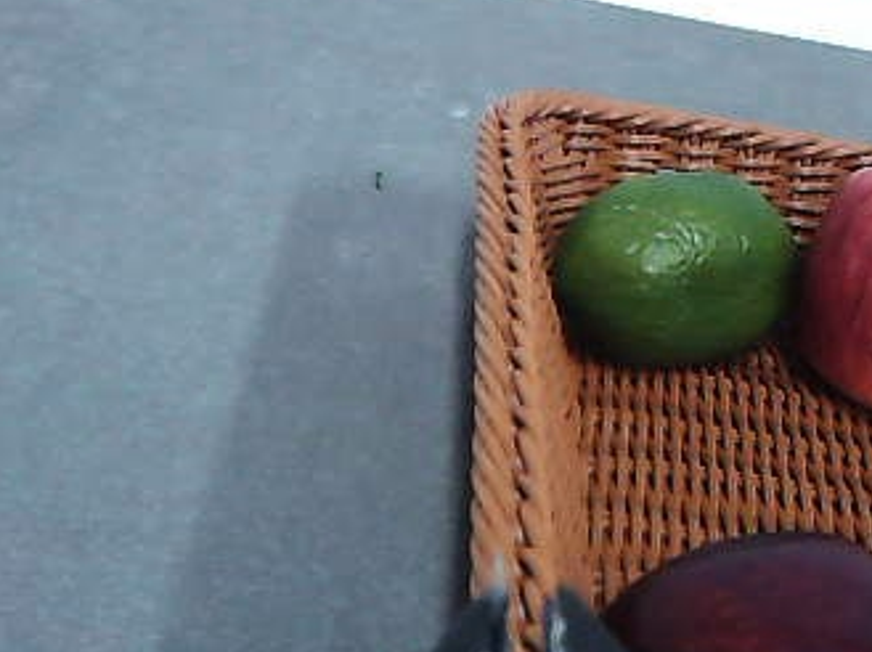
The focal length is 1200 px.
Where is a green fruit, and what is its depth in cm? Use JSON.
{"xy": [677, 261], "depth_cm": 33.5}
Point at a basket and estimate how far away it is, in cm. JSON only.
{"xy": [613, 467], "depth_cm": 32.4}
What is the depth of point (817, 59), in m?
0.710
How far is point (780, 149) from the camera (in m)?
0.407
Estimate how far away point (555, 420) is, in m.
0.283
